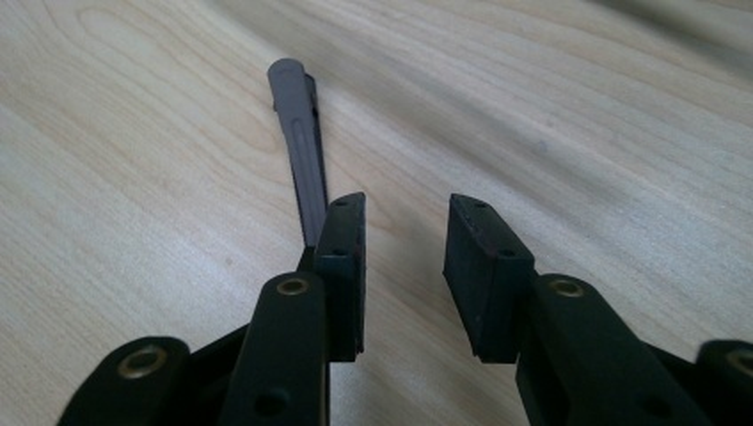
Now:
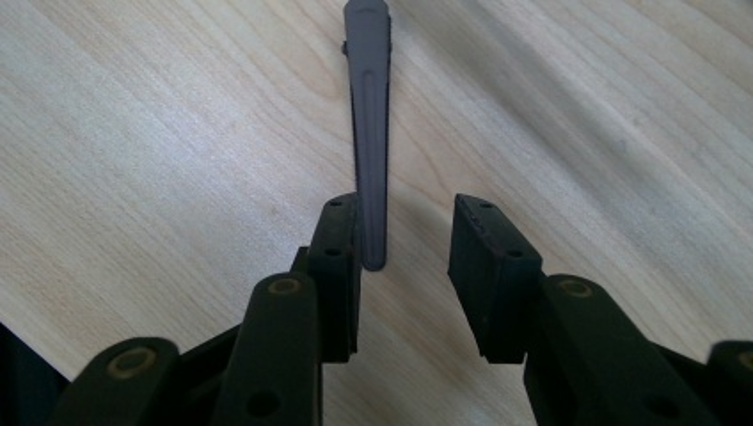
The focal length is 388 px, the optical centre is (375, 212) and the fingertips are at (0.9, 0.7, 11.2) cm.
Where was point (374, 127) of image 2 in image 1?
[308, 165]
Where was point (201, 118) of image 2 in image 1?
[161, 188]
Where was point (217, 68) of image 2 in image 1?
[174, 144]
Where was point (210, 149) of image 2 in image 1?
[169, 214]
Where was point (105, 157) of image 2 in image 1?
[77, 236]
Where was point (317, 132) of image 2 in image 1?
[262, 182]
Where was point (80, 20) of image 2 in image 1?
[64, 127]
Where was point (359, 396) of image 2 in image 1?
out of view
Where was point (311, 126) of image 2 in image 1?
[257, 179]
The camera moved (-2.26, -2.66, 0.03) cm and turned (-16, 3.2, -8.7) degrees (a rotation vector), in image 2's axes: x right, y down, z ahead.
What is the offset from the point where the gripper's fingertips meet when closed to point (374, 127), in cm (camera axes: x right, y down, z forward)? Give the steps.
Match in image 1: (308, 165)
Lens distortion: small
Without the rotation = (308, 165) rotated by (16, -3.2, 8.7) degrees = (296, 34)
Disparity in y = 34 - 127 = -93 px
Pixels from centre = 34 - 212 = -178 px
Depth = (focal length * move down - pixels from centre * move ahead) / disparity = (388 * (-2.66) - (-178) * 0.03) / (-93) = (-1032.08 - (-5.34)) / (-93) = -1026.74 / (-93) = 11.0 cm
Right of the camera = (x - centre x) * depth / focal length = (374 - 375) * 11.0 / 388 = 0.0 cm
Down from the camera = (y - centre y) * depth / focal length = (127 - 212) * 11.0 / 388 = -2.4 cm
Offset = (right, down, depth) - fingertips = (0.0, -2.4, 11.0) - (0.9, 0.7, 11.2) = (-0.9, -3.1, -0.2) cm
Would the fingertips close on that exact spot? no
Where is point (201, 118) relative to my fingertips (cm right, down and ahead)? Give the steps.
Match in image 1: (161, 188)
Lens distortion: small
Without the rotation = (161, 188) rotated by (16, -3.2, 8.7) degrees = (130, 33)
Disparity in y = 33 - 118 = -85 px
Pixels from centre = 33 - 212 = -179 px
Depth = (focal length * move down - pixels from centre * move ahead) / disparity = (388 * (-2.66) - (-179) * 0.03) / (-85) = (-1032.08 - (-5.37)) / (-85) = -1026.71 / (-85) = 12.1 cm
Right of the camera = (x - centre x) * depth / focal length = (201 - 375) * 12.1 / 388 = -5.4 cm
Down from the camera = (y - centre y) * depth / focal length = (118 - 212) * 12.1 / 388 = -2.9 cm
Offset = (right, down, depth) - fingertips = (-5.4, -2.9, 12.1) - (0.9, 0.7, 11.2) = (-6.3, -3.6, 0.9) cm
Would the fingertips close on that exact spot? no
